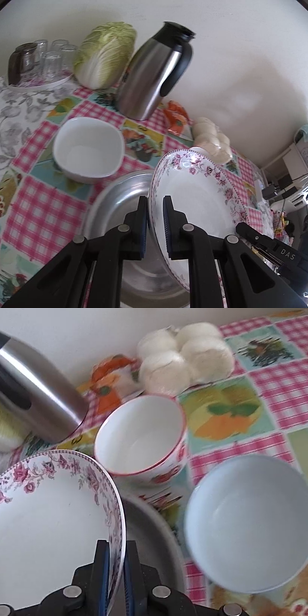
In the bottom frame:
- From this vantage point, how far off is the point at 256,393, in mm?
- 292 millimeters
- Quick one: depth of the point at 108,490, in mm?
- 139 millimeters
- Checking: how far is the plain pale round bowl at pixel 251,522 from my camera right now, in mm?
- 190 millimeters
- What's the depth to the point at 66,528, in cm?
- 16.1 centimeters
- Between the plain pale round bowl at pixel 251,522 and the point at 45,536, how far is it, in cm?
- 17.8 centimeters
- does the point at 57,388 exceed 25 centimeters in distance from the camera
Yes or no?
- Yes
